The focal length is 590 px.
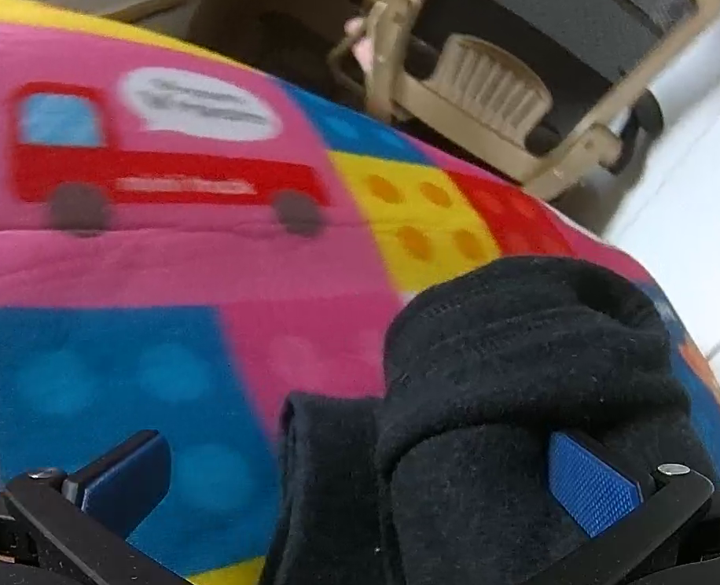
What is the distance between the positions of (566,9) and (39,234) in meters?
0.880

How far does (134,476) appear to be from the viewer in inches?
4.32

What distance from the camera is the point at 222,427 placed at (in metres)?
0.185

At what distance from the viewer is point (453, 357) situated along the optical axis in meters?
0.152

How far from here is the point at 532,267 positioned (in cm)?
17.2

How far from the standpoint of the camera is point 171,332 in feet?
0.651

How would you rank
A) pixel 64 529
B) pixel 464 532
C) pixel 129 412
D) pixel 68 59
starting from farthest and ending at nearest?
pixel 68 59 > pixel 129 412 > pixel 464 532 > pixel 64 529

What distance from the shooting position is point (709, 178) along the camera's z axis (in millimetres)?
752

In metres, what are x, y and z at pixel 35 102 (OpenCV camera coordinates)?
(-0.142, -0.083, 0.222)

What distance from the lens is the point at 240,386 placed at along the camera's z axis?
0.200 meters

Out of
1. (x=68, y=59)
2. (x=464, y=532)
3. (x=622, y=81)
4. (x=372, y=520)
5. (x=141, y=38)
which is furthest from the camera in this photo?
(x=622, y=81)

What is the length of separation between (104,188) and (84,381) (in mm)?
87

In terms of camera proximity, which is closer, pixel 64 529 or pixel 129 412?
pixel 64 529

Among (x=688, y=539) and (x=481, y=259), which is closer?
(x=688, y=539)

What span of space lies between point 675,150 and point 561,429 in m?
0.911

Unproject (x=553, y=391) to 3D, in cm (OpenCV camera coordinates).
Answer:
(4.6, 2.3, 13.5)

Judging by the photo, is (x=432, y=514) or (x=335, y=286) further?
(x=335, y=286)

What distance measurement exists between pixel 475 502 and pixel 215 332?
0.390 ft

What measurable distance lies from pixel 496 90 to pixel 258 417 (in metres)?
0.816

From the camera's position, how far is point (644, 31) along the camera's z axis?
0.794m

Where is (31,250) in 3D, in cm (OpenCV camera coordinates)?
(-11.3, -1.5, 18.2)

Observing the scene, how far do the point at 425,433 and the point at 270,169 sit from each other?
0.587ft

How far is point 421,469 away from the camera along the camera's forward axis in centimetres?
13.5
